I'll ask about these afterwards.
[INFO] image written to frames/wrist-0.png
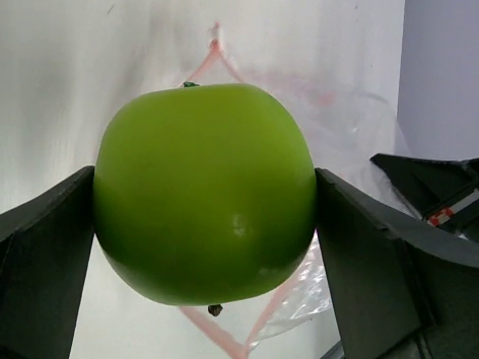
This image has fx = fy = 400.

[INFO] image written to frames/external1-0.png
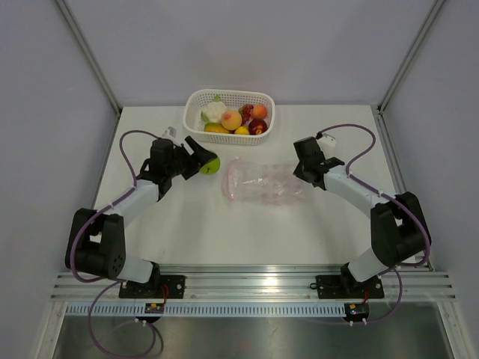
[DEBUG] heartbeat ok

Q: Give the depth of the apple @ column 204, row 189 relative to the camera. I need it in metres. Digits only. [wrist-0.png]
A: 0.106
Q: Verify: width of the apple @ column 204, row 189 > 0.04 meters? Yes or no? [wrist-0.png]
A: yes
